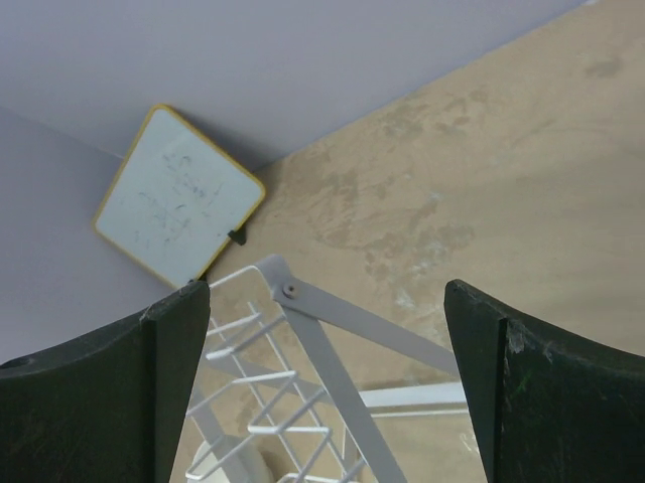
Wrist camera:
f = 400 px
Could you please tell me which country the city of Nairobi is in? Kenya
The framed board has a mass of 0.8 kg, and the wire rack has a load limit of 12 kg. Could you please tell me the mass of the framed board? The framed board has a mass of 0.8 kg.
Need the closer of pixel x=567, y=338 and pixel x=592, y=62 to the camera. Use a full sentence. Looking at pixel x=567, y=338 and pixel x=592, y=62, the camera sits closer to pixel x=567, y=338.
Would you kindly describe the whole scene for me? A wire rack with flat metal bars stands in front of the camera, between two dark gripper fingers. Behind it, a small whiteboard with a yellowish frame and some faint marks is propped up by pale walls. The floor is tan with darker blotches.
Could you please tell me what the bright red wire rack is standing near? The wire rack is white, not red; it's near a framed board.
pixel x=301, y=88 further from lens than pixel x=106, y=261 no
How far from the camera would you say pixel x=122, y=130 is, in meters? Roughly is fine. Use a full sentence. The distance between the lens and pixel x=122, y=130 is 0.68 m.
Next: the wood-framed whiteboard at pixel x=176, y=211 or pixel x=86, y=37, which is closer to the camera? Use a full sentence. Of the wood-framed whiteboard at pixel x=176, y=211 and pixel x=86, y=37, the one in front from the camera's view is pixel x=86, y=37.
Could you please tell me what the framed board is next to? The framed board is next to the wall, near the corner.
